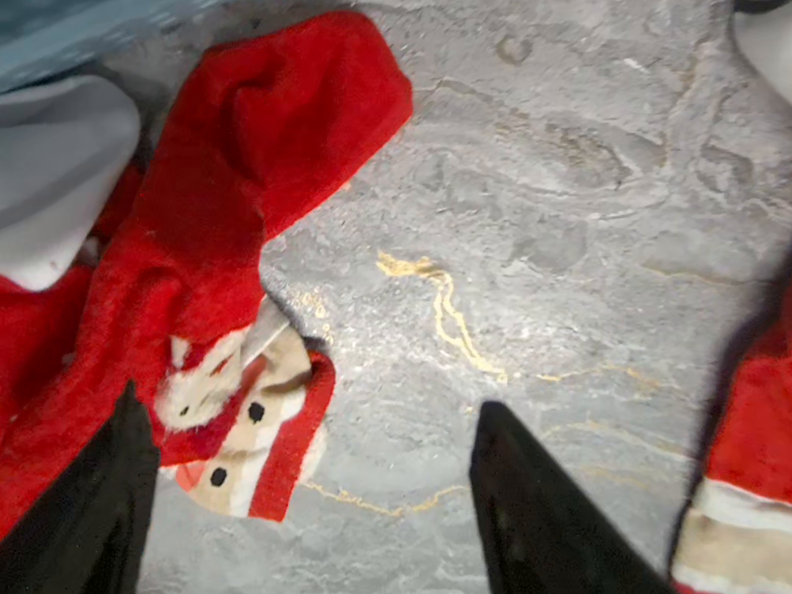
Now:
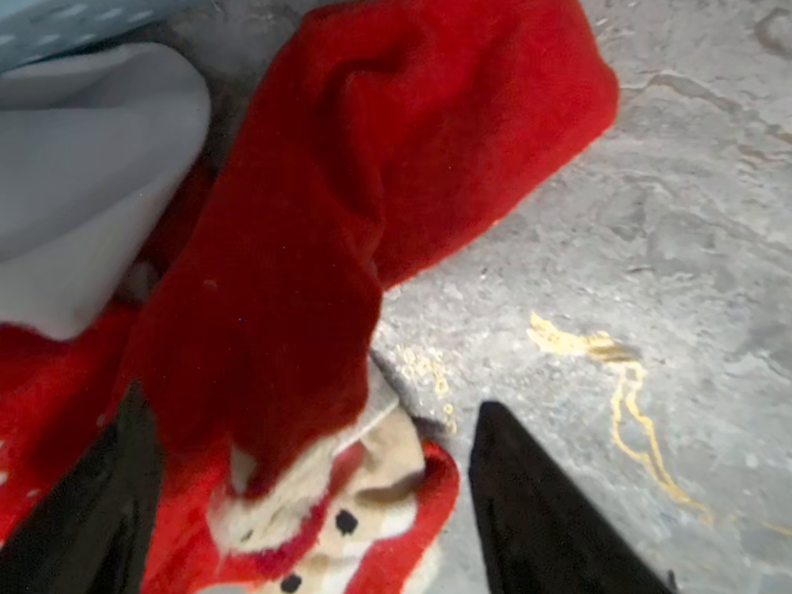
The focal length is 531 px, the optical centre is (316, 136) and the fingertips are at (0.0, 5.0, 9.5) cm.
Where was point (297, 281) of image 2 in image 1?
[210, 226]
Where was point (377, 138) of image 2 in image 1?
[260, 132]
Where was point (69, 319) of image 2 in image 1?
[46, 271]
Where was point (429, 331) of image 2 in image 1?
[308, 271]
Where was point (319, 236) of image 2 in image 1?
[223, 196]
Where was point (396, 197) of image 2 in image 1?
[276, 172]
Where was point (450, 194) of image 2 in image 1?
[311, 167]
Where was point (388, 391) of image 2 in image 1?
[281, 316]
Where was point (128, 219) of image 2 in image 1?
[86, 198]
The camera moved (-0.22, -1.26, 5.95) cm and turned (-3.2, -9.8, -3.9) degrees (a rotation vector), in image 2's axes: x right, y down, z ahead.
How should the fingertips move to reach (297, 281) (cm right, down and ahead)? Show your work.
Same point in image 1: (210, 226)
Lens distortion: small
Corrected for the turn = (210, 226) rotated by (3.2, 9.8, 3.9) degrees = (298, 190)
Shift in y = 190 - 281 = -91 px
Pixels from centre = 190 - 136 = 54 px
Depth = (focal length * move down - pixels from centre * move ahead) / shift = (531 * (-1.26) - 54 * 5.95) / (-91) = (-669.06 - 321.3) / (-91) = -990.36 / (-91) = 10.9 cm
Right of the camera ≈ -0.4 cm
Down from the camera ≈ 2.8 cm
From the fingertips = (right, down, depth) - fingertips = (-0.4, 2.8, 10.9) - (0.0, 5.0, 9.5) = (-0.4, -2.2, 1.4) cm
Between the fingers? no
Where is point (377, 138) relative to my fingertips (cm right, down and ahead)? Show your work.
Same point in image 1: (260, 132)
Lens distortion: small
Corrected for the turn = (260, 132) rotated by (3.2, 9.8, 3.9) degrees = (352, 102)
Shift in y = 102 - 138 = -36 px
Pixels from centre = 102 - 136 = -34 px
Depth = (focal length * move down - pixels from centre * move ahead) / shift = (531 * (-1.26) - (-34) * 5.95) / (-36) = (-669.06 - (-202.3)) / (-36) = -466.76 / (-36) = 13.0 cm
Right of the camera = (x - centre x) * depth / focal length = (377 - 316) * 13.0 / 531 = 1.5 cm
Down from the camera = (y - centre y) * depth / focal length = (138 - 136) * 13.0 / 531 = 0.0 cm
From the fingertips = (right, down, depth) - fingertips = (1.5, 0.0, 13.0) - (0.0, 5.0, 9.5) = (1.5, -5.0, 3.5) cm
Between the fingers? no
